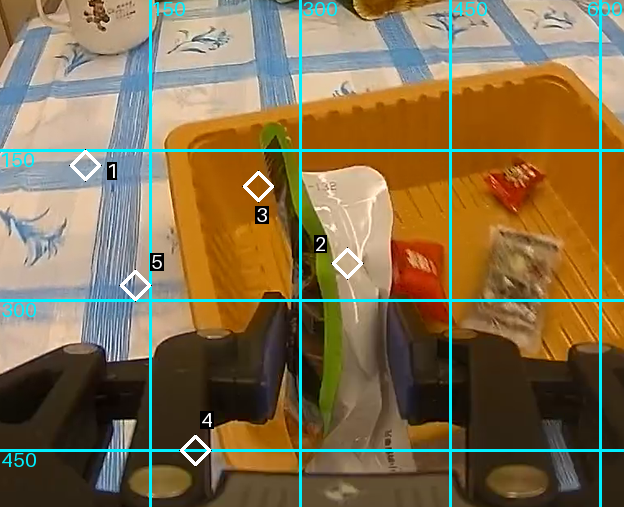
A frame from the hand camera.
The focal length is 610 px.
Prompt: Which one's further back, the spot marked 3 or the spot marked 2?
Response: spot marked 3

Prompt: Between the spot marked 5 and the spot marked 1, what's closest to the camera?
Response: spot marked 5

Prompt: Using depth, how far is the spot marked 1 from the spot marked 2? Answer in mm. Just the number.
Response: 338

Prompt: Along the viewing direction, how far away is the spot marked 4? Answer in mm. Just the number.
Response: 71

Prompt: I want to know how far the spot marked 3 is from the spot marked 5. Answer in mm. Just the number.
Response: 97

